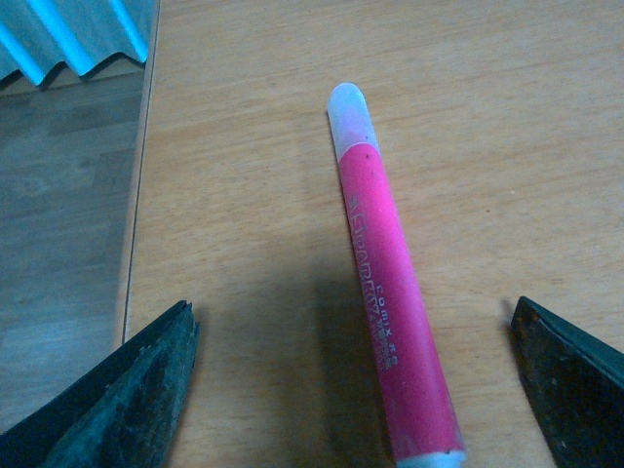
The lateral offset of the marker located at [389, 283] from the gripper fingertips is 0.012 metres right.
In the wrist camera image, the vertical offset of the marker located at [389, 283] from the gripper's pointing line is 0.008 metres up.
In the gripper's forward direction, the gap from the tips to the marker located at [389, 283] measures 0.006 metres.
